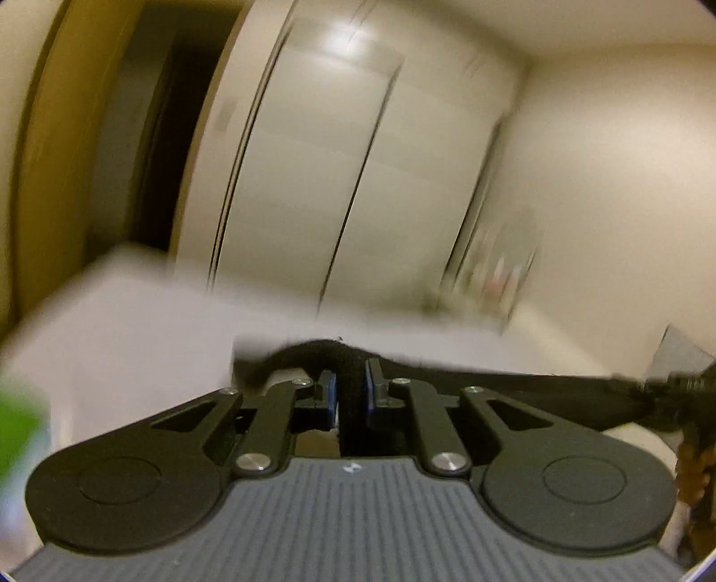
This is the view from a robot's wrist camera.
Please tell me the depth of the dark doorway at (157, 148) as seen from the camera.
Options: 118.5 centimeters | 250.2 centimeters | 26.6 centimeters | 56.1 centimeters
250.2 centimeters
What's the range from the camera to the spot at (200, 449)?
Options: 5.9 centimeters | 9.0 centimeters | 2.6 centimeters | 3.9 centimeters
5.9 centimeters
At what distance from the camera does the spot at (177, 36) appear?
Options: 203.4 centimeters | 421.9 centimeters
203.4 centimeters
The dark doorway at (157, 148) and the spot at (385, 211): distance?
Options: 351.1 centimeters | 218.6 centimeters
218.6 centimeters
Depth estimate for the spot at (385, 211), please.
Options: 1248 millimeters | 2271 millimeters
2271 millimeters
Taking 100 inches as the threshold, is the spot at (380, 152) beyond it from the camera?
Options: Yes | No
No
